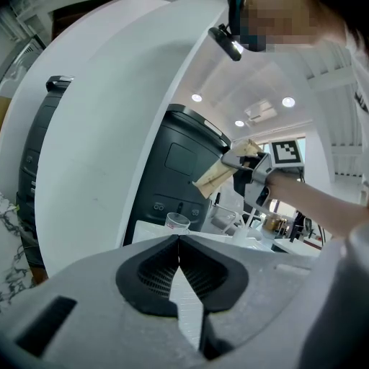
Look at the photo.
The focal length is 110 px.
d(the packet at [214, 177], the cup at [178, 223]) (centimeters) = 18
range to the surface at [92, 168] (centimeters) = 15
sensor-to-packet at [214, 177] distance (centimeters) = 29
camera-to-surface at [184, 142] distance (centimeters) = 52
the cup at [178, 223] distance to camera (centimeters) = 34
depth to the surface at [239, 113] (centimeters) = 514
